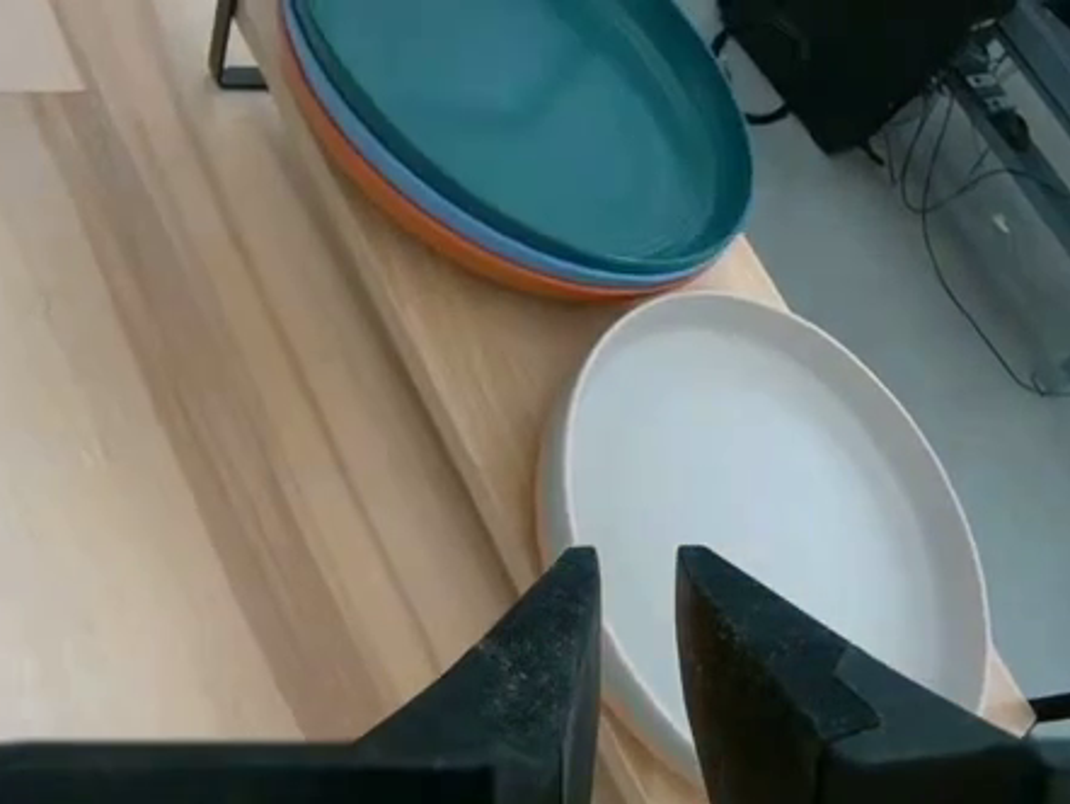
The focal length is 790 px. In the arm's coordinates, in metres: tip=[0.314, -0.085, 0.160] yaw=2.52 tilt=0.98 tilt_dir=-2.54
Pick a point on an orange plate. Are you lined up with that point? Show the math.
Orange plate: pixel (432, 228)
Going straight down, the gripper lands at: (343, 758)
Gap right in the picture ≈ -0.014 m (as if seen from straight overhead; perspective puts the point's pixel right of the landing spot)
Gap up in the picture ≈ 0.145 m
Picture right, in the arm's axes = (cos(yaw), sin(yaw)) = (cos(2.52), sin(2.52)) = (-0.813, 0.582)
Picture up, in the arm's axes = (-sin(yaw), cos(yaw)) = (-0.582, -0.813)
Move = gap right · picture right + gap up · picture up = -0.014 · (-0.813, 0.582) + 0.145 · (-0.582, -0.813) = (-0.073, -0.126) m
Goal = tip + move = (0.314, -0.085) + (-0.073, -0.126) = (0.241, -0.211) m
Length of the move = √((-0.073)² + (-0.126)²) = 0.146 m
Lined up (within 0.02 m)? 0.146 ≥ 0.02, so no
